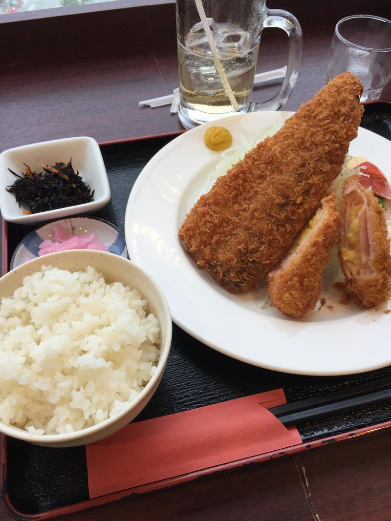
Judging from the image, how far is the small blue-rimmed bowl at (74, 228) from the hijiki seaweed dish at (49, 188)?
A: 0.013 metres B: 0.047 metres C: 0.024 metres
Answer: B
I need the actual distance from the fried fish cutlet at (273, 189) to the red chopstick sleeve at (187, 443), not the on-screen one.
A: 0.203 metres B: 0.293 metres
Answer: A
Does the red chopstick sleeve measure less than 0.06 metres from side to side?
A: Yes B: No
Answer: A
